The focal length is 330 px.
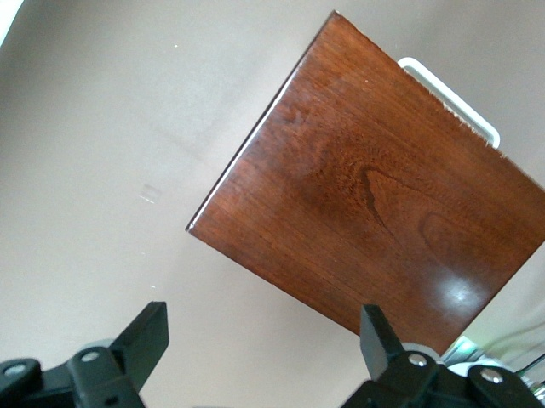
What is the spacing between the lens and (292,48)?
1.637ft

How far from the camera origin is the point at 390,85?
1.053 ft

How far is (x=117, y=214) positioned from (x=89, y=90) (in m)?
0.20

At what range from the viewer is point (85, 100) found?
0.49 meters

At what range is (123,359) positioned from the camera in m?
0.12

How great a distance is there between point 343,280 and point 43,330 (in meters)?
0.55

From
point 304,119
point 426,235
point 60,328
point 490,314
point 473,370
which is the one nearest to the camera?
point 473,370

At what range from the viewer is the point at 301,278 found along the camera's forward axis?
0.36 m

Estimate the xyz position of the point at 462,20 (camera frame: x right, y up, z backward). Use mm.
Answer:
(291, 291, -508)

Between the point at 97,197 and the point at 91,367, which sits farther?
the point at 97,197

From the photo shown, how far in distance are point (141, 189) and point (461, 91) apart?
544mm

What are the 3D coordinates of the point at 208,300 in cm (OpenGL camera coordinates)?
(-12.0, -16.7, -59.1)

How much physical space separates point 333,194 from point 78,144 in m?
0.41

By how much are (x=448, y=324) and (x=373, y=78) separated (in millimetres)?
296

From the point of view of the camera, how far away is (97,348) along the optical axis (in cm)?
11.4

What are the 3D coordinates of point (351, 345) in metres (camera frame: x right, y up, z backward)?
(0.147, -0.267, -0.636)

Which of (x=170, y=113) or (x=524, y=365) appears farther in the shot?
(x=524, y=365)

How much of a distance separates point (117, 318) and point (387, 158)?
0.53 metres

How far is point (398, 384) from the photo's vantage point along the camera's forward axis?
0.313 feet

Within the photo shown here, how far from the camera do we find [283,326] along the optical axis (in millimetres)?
615

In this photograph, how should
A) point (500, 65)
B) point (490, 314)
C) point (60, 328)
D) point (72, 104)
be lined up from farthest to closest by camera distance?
point (490, 314) > point (60, 328) > point (500, 65) > point (72, 104)

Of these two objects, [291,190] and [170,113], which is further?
[170,113]

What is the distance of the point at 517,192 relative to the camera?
0.36 metres
